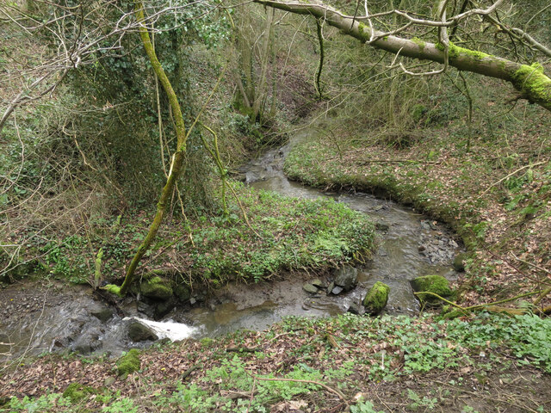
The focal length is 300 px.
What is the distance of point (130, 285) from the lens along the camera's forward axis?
6395 mm

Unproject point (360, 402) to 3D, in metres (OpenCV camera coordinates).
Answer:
(0.81, 1.87, 2.90)

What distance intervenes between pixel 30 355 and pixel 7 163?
3630mm

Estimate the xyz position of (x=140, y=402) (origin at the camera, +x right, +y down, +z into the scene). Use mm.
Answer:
(-1520, 2210, 3430)

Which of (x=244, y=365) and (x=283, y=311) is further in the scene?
(x=283, y=311)

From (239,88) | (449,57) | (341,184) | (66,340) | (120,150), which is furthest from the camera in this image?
(239,88)

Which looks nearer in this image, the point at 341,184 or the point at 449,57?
the point at 449,57

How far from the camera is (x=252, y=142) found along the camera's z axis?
51.4 ft

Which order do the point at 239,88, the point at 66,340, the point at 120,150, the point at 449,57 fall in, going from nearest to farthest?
1. the point at 449,57
2. the point at 66,340
3. the point at 120,150
4. the point at 239,88

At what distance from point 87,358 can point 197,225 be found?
3.50 meters

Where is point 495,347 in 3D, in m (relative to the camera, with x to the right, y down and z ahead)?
(2.61, 1.67, 3.60)

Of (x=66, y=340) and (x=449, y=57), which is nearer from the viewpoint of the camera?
(x=449, y=57)

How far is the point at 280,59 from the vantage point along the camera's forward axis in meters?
20.4

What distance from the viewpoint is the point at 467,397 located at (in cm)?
298

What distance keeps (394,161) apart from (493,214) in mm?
4503

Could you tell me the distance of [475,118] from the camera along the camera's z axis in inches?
429

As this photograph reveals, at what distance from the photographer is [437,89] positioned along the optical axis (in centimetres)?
1129

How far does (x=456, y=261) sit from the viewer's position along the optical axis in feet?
23.8

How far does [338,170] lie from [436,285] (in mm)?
6772

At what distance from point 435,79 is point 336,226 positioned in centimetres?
726

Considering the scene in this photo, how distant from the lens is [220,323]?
623cm

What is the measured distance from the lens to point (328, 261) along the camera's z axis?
7344 millimetres

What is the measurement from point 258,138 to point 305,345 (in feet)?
39.9
